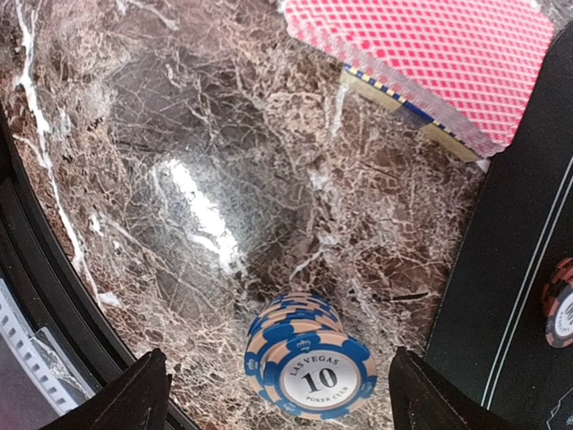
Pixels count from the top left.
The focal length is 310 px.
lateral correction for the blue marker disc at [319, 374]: Right.
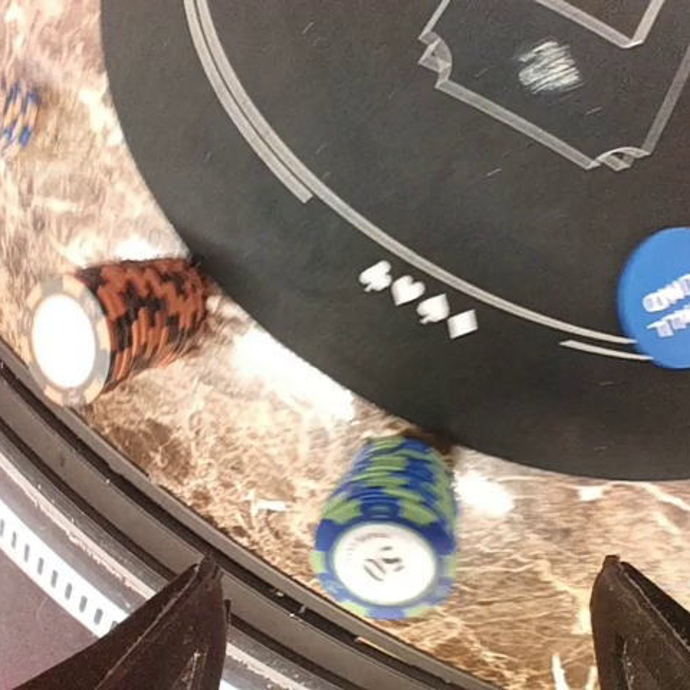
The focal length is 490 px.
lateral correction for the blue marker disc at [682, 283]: Right.
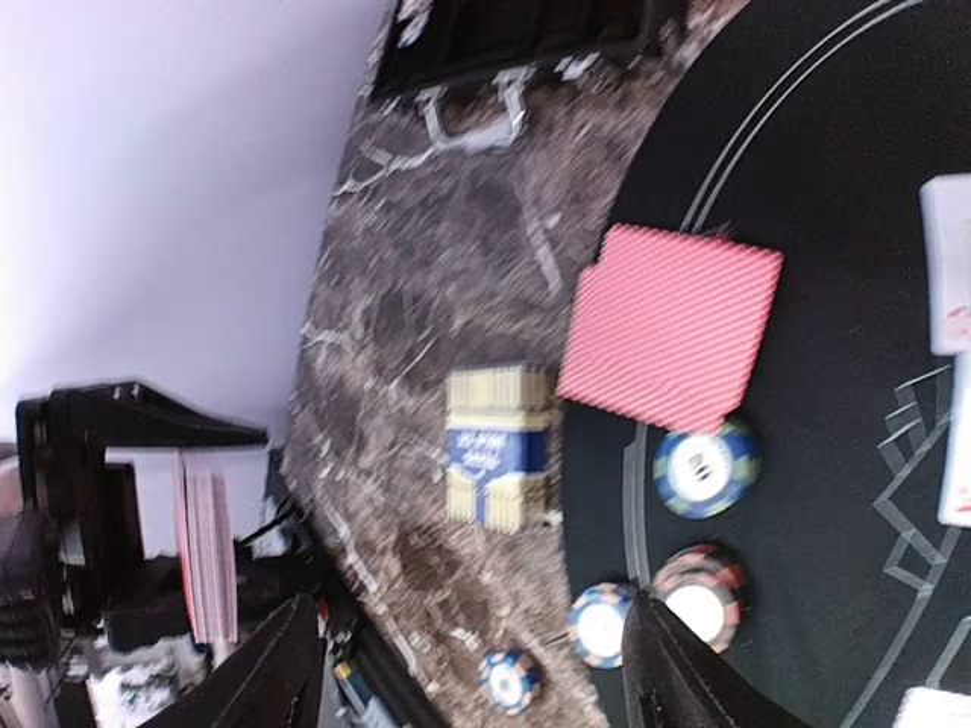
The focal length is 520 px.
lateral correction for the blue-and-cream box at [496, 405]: Right.
